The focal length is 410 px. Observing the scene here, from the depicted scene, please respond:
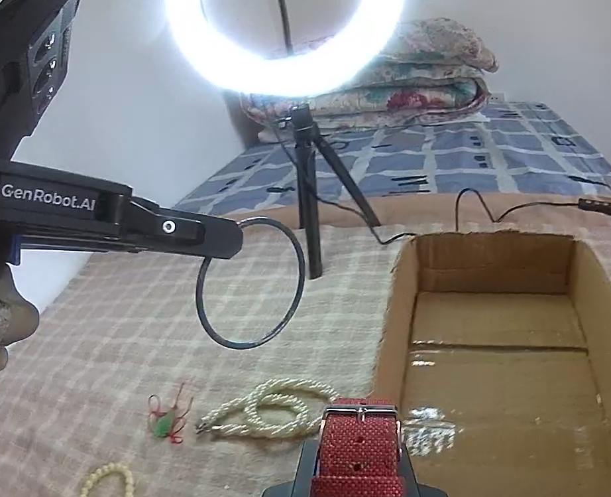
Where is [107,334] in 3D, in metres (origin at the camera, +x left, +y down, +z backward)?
(0.258, 0.097, -0.476)

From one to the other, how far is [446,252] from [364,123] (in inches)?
35.32

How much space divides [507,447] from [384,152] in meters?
0.798

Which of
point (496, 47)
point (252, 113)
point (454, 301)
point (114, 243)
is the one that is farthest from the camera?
point (496, 47)

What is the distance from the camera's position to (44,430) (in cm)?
34.7

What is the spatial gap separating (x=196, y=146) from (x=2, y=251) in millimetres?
1017

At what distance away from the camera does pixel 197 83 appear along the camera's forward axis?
108.2 cm

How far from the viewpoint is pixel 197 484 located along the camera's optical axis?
0.840 feet

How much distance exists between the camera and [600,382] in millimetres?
234

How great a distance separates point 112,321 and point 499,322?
0.469 meters

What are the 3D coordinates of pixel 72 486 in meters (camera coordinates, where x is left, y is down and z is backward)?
(0.218, 0.194, -0.277)

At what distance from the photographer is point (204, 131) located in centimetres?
111.8

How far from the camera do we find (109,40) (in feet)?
2.509

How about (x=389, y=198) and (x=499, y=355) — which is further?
(x=389, y=198)

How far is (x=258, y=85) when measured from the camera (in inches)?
17.53

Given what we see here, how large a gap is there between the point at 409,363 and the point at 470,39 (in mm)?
996

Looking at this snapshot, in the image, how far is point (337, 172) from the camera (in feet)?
1.681

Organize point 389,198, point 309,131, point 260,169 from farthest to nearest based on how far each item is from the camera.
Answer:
point 260,169 > point 389,198 > point 309,131

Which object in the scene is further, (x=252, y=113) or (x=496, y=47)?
(x=496, y=47)

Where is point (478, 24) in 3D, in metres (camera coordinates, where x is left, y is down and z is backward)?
(-0.616, -0.910, -1.317)

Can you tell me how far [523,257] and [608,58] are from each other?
150.5 centimetres

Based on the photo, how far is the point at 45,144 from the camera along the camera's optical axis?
25.11 inches

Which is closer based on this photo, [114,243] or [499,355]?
[114,243]
